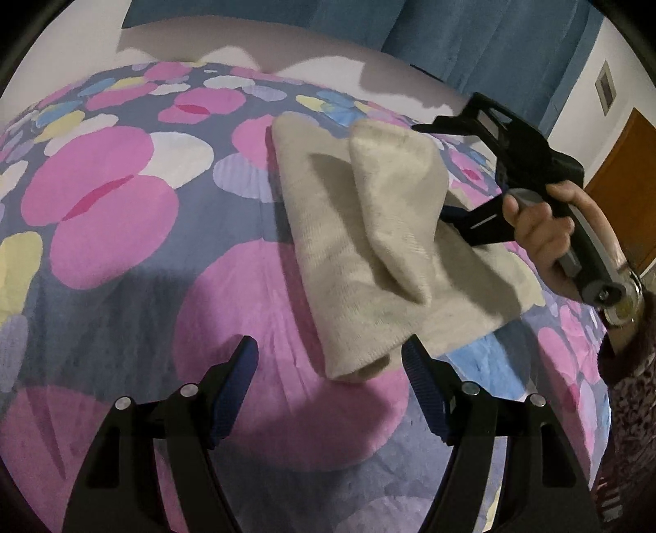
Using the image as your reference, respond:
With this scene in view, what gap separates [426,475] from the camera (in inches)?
3.55

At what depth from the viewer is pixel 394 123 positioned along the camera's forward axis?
1.565 feet

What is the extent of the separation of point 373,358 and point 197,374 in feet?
0.262

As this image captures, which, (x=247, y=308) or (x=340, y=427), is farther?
(x=247, y=308)

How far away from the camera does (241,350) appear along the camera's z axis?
0.094 m

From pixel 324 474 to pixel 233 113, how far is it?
1.262 ft

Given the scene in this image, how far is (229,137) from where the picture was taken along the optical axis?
0.752 feet

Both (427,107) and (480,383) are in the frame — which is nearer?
(480,383)

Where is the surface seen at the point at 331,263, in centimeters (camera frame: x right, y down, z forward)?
(0.1, -0.6, 13.2)

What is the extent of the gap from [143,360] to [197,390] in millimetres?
46

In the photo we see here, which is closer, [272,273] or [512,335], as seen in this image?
[272,273]

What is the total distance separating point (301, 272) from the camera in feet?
0.460

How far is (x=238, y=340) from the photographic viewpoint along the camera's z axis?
4.38 inches

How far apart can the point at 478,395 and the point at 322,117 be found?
0.420 metres

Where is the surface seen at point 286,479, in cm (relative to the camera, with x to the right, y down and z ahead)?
(-1.8, 8.6, 7.8)

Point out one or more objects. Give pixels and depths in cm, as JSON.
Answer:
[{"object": "bed", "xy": [123, 267], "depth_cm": 10.8}]

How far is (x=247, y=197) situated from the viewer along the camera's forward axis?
0.581ft

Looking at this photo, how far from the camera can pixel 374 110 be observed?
0.509m
